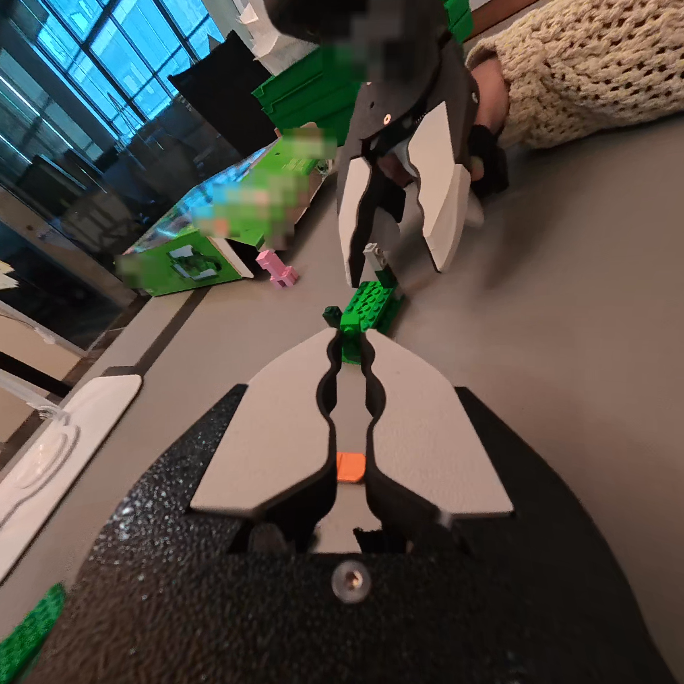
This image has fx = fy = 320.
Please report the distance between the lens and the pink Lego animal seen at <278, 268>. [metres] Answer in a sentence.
In this image, the depth of the pink Lego animal seen at <278, 268> is roughly 0.340 m.
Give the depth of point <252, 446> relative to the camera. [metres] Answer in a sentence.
From the viewpoint of this photo, point <252, 446> is 0.076 m away.
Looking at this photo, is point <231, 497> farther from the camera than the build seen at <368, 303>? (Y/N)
N
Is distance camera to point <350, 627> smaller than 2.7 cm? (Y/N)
N
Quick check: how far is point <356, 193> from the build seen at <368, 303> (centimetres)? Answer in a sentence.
The distance of point <356, 193> from the build seen at <368, 303> is about 8.1 cm.
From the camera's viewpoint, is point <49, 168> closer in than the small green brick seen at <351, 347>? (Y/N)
N
